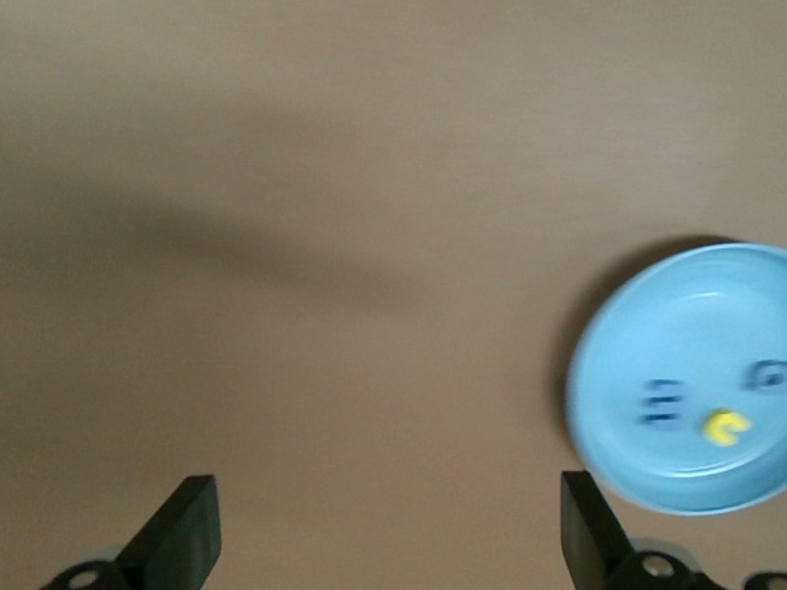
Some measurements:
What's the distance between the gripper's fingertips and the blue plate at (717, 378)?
321 mm
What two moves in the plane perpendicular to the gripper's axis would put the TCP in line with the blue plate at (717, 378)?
214 mm right, 45 mm down
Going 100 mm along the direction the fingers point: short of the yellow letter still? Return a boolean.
true
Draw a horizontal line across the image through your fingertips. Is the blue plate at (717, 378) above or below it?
above
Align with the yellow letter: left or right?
right
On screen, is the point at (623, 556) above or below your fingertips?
below
